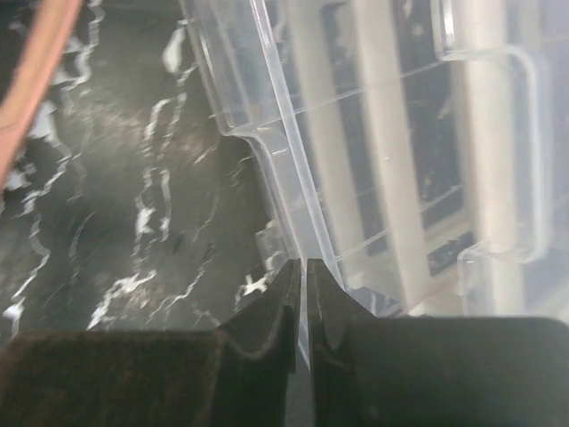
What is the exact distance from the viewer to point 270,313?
90 millimetres

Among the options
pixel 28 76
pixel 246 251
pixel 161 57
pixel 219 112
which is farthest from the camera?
pixel 246 251

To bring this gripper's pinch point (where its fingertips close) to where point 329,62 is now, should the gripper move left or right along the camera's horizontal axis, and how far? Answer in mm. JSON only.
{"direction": "right", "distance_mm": 23}

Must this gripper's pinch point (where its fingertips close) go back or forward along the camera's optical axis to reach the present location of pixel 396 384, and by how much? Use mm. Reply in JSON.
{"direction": "back", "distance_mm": 118}

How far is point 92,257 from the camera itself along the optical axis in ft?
0.73

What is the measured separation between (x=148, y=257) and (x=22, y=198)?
7.1cm

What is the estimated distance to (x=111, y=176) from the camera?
22.3 cm

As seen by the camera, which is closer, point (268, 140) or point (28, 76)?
point (28, 76)

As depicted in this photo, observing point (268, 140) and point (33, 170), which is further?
point (268, 140)

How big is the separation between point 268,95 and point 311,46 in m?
0.05

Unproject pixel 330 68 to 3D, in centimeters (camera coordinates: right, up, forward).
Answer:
(3.1, 9.7, 25.8)

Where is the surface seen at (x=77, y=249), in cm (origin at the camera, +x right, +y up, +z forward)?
(-11.4, -2.0, 22.0)

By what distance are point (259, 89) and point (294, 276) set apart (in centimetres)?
16.4

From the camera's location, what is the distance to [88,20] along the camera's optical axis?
0.680ft

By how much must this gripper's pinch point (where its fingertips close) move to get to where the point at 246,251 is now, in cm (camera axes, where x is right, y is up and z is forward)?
(-3.3, -0.6, 12.0)

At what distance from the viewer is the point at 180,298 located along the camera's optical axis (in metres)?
0.25

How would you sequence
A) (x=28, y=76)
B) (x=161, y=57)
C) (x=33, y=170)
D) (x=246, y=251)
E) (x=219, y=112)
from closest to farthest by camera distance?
(x=28, y=76)
(x=33, y=170)
(x=161, y=57)
(x=219, y=112)
(x=246, y=251)

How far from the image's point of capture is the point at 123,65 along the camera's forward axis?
21.8cm

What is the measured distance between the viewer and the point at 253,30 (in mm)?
241

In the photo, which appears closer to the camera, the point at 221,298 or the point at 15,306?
the point at 15,306

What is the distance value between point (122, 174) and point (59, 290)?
2.84 inches

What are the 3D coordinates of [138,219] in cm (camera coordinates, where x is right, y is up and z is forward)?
(-8.6, -0.3, 23.3)

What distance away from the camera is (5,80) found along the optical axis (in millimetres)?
194

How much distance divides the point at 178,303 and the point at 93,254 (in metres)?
0.06

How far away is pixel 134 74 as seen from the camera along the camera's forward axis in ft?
0.72

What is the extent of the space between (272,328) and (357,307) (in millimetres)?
24

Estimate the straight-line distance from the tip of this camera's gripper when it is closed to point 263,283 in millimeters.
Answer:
136
